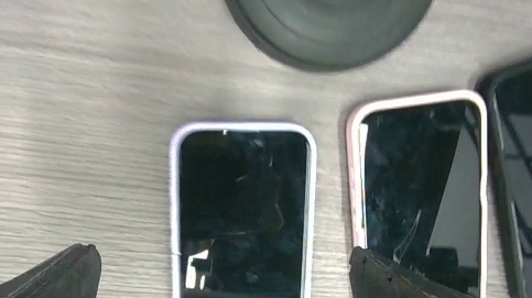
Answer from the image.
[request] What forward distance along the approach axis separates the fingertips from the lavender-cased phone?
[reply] 50 millimetres.
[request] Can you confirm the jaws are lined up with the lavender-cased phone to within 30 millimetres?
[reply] No.
